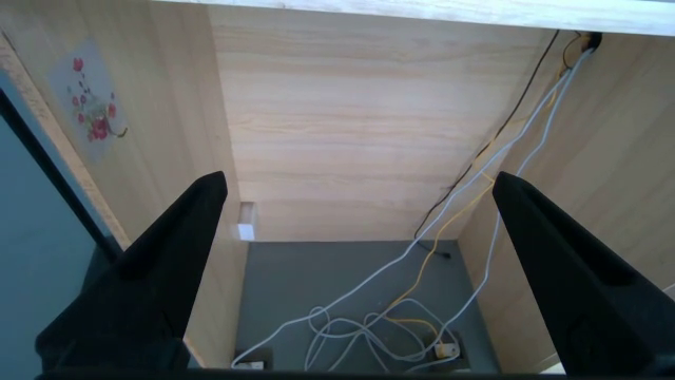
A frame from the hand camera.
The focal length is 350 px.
Measure how far the spot at (x=447, y=310) and the spot at (x=271, y=184) are from each other. Measure in inches. Format: JSON
=> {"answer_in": 24.7}
i need the depth for the spot at (x=454, y=41)
Measure in inches. Format: JSON
=> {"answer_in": 27.3}
Estimate how far the spot at (x=580, y=78) lies from the spot at (x=321, y=249) in the physical scene. Measure in inches. Format: JSON
=> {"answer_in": 31.0}
What depth would a depth sensor at the camera report for the spot at (x=321, y=249) (inches)? Format: JSON
=> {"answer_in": 44.1}
Depth of the spot at (x=580, y=78) from the viewer (inches)? Format: JSON
=> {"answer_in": 28.2}
Need depth of the spot at (x=447, y=310) from the camera. Measure in inches. Format: JSON
=> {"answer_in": 41.2}
please estimate depth for the spot at (x=389, y=108)
Measure in inches. Format: JSON
=> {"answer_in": 31.1}
